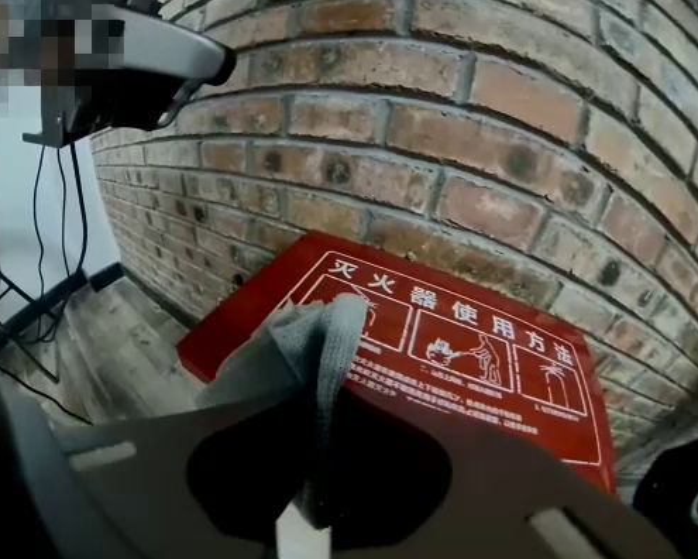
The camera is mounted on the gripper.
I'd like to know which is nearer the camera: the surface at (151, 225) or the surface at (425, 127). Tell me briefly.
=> The surface at (425, 127), it seems.
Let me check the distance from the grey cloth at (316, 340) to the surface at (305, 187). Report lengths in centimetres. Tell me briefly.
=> ~21.6 centimetres
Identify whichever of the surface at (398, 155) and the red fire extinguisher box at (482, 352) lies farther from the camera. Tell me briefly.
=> The surface at (398, 155) sits farther back.
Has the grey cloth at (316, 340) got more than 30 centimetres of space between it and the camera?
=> no
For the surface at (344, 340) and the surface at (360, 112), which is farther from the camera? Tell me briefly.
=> My answer is the surface at (360, 112).
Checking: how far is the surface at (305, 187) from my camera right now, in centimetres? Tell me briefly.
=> About 25.8 centimetres from the camera.
